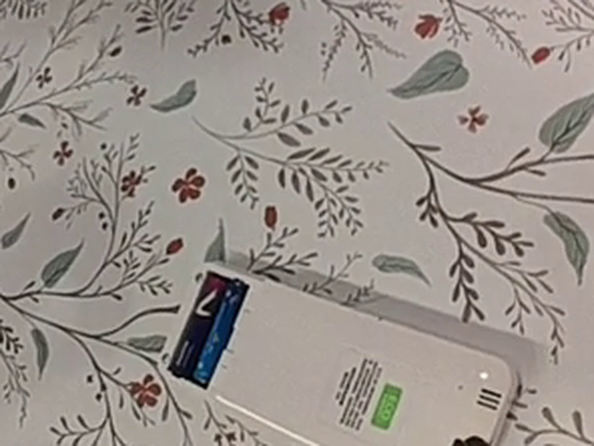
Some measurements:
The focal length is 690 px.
I need the actual distance from the surface at (498, 408) to the small green label @ (388, 404), not the on-screen one.
=> 37 mm.
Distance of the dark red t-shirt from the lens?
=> No dark red t-shirt in view.
